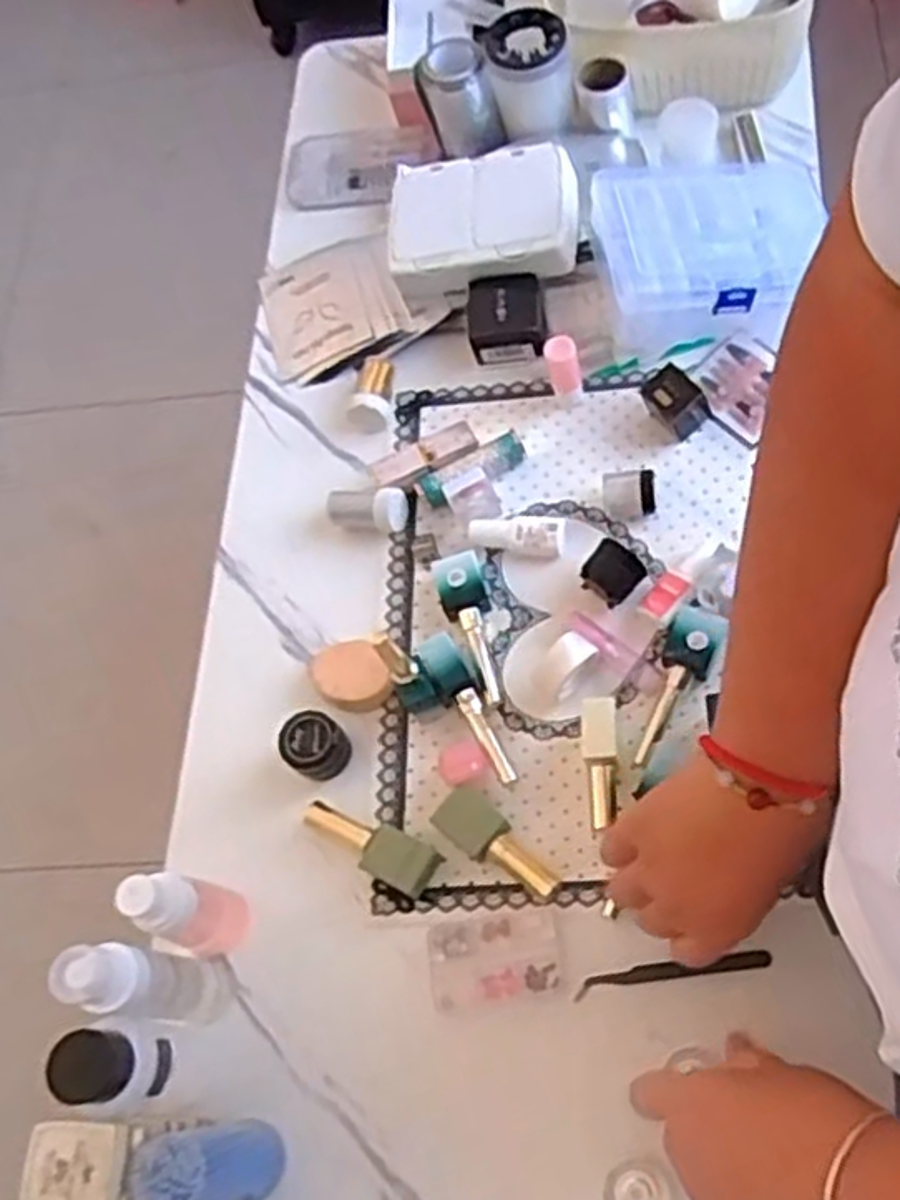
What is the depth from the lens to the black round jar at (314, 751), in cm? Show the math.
Edges: (277, 746), (352, 746)
Real span across the line of sight: about 4.9 cm
Span in pixels = 352 - 277 = 75 px
Focal length: about 1050 px
Depth = focal length * real span / span in pixels = 1050 * 4.9 / 75 = 68.6 cm
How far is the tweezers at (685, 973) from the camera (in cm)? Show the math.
Edges: (579, 987), (770, 955)
Real span across the line of sight: about 11.2 cm
Span in pixels = sqrt((770 - 579)^2 + (987 - 955)^2) = 194 px
Depth = focal length * real span / span in pixels = 1050 * 11.2 / 194 = 60.6 cm
